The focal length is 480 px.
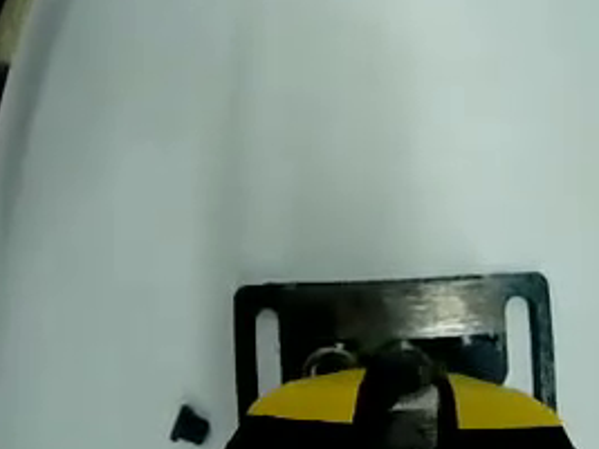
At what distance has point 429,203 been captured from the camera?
0.206 metres

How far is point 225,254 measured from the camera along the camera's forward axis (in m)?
0.219

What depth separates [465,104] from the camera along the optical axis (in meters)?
0.210

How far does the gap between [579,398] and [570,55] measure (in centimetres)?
17.2

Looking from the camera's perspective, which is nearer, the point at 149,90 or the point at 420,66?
the point at 420,66

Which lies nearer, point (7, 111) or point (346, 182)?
point (346, 182)

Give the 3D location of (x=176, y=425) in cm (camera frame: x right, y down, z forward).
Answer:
(-5.9, 9.2, 20.0)

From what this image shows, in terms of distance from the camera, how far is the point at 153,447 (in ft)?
0.687

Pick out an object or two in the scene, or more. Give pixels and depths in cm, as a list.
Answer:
- stopper (402, 371): 12.6 cm
- vise (393, 306): 15.9 cm

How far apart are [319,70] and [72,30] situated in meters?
0.170

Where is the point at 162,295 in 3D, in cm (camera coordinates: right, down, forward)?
(-6.6, 3.5, 22.1)

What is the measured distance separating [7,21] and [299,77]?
1491mm

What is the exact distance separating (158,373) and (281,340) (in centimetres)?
6.5

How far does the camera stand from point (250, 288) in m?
0.209

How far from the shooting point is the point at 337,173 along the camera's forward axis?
8.49 inches

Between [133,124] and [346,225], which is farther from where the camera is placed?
[133,124]

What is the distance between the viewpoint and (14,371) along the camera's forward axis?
230 mm

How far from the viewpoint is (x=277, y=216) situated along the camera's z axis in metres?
0.217
